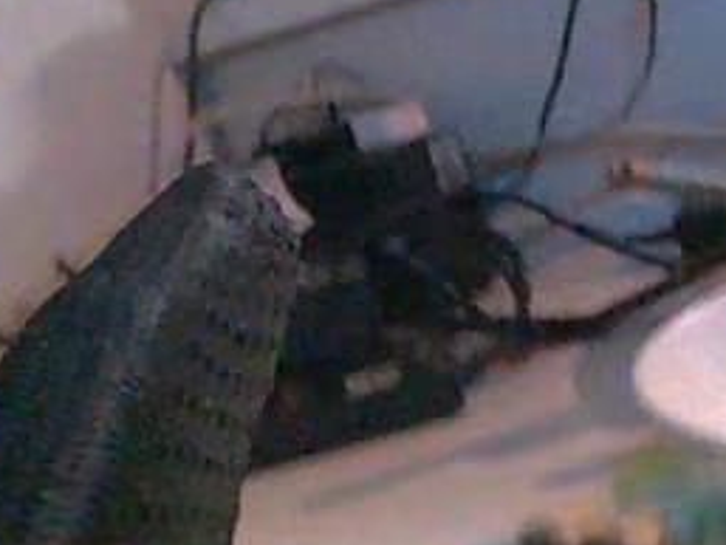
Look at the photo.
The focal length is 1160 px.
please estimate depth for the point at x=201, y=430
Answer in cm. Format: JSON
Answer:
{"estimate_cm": 8.5}
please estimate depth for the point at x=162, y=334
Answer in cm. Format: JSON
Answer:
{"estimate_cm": 7.9}
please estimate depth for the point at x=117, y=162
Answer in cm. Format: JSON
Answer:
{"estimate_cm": 77.2}
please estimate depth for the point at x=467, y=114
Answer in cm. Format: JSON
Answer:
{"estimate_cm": 74.1}
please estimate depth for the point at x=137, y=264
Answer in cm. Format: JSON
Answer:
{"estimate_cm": 8.5}
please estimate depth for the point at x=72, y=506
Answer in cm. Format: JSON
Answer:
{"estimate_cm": 6.8}
